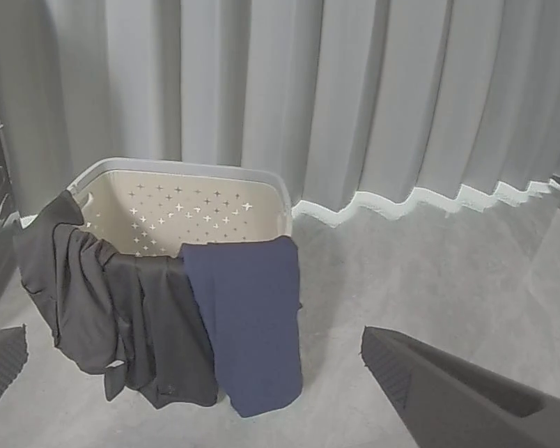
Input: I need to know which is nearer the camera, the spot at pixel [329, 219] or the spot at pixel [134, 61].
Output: The spot at pixel [134, 61].
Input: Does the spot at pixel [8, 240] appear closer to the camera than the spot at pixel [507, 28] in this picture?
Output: Yep.
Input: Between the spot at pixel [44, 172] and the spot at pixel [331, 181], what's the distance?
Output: 0.924 m.
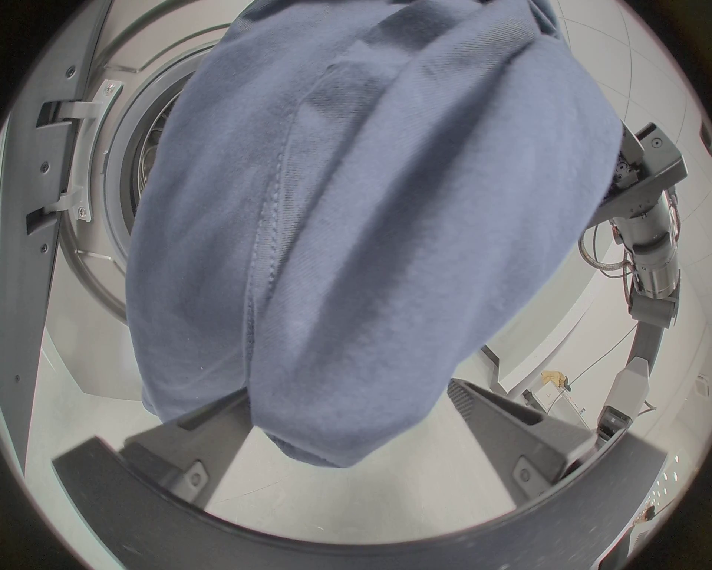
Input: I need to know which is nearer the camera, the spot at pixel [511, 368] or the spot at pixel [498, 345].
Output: The spot at pixel [511, 368].
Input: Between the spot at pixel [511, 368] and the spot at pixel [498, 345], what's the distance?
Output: 0.845 m.
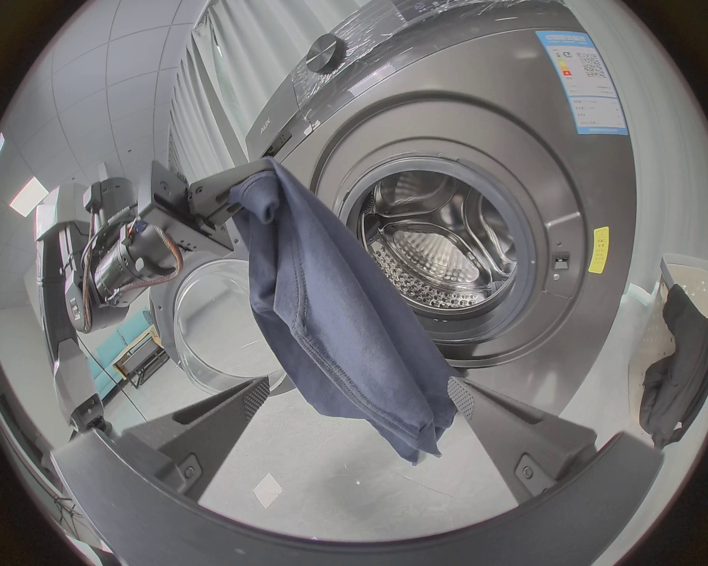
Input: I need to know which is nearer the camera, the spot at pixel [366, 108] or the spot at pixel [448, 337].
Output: The spot at pixel [366, 108].
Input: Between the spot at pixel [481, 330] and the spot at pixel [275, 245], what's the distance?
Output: 0.318 m.
